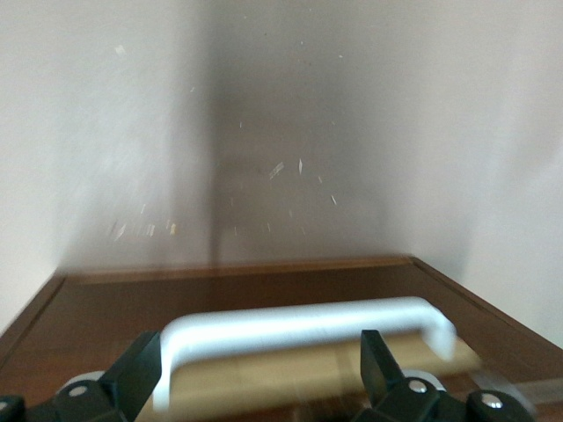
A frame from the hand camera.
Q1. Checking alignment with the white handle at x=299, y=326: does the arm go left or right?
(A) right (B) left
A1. (A)

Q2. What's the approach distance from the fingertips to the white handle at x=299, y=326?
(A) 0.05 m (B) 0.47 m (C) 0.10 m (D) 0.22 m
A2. (A)

